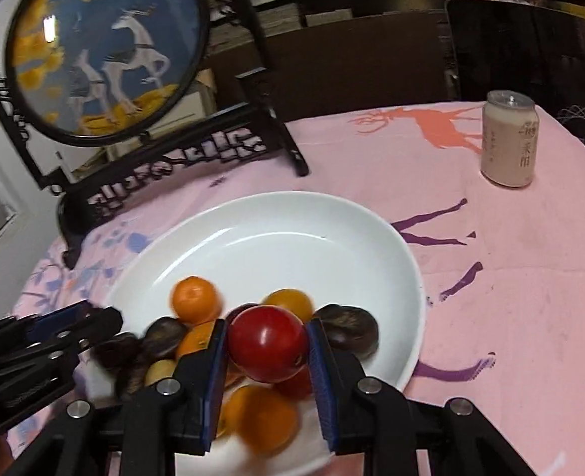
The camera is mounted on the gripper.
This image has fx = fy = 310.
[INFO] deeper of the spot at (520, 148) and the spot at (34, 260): The spot at (34, 260).
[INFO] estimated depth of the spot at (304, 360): 0.109 m.
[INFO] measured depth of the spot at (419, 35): 0.781 m.
